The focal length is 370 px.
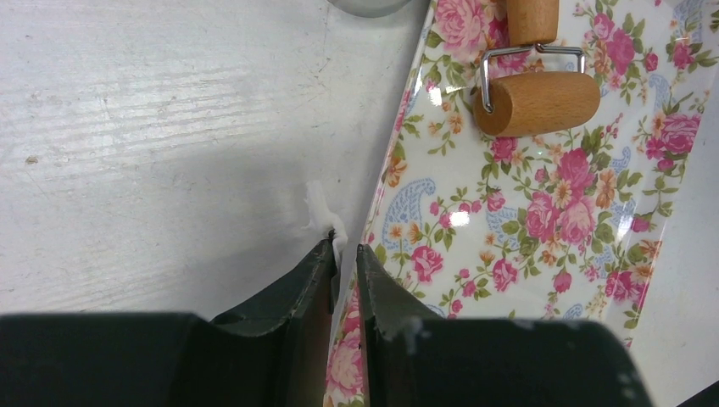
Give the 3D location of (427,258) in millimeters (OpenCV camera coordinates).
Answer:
(36, 26, 190)

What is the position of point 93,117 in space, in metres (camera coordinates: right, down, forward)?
(-0.096, -0.033, 0.132)

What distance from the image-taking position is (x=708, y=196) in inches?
11.20

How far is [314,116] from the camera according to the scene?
16.1 centimetres

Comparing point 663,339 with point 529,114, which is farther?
point 663,339

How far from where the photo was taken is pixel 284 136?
15.8 centimetres

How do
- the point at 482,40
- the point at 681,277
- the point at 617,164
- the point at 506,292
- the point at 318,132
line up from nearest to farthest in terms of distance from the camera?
the point at 318,132 → the point at 482,40 → the point at 506,292 → the point at 617,164 → the point at 681,277

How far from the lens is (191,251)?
15.0cm

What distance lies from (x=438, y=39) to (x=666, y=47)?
0.577 feet

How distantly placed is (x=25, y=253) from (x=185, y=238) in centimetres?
5.3

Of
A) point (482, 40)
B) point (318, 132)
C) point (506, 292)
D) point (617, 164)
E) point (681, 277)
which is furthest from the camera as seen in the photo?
point (681, 277)

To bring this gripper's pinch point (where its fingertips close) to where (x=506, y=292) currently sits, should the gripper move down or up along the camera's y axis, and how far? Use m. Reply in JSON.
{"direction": "down", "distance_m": 0.032}

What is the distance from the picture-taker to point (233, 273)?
0.157 m

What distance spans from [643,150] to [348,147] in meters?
0.211

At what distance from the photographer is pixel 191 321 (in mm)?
35

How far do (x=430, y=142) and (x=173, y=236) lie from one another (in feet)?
0.409

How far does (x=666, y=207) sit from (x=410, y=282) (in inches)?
7.49

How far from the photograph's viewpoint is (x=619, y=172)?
0.236 metres

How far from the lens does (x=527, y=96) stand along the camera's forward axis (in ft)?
0.538

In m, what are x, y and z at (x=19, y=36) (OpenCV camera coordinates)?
(-0.113, -0.057, 0.121)

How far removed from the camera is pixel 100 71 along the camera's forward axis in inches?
5.14

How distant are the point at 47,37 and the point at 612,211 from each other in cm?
30.3

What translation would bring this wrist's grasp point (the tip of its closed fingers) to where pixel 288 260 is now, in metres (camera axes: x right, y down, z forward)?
(-0.026, 0.007, 0.016)

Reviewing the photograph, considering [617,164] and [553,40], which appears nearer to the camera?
[553,40]

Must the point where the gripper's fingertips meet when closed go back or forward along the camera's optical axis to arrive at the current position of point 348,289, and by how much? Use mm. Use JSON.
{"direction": "forward", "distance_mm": 27}

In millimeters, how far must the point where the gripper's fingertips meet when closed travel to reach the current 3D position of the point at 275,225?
35

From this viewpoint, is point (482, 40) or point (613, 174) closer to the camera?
point (482, 40)
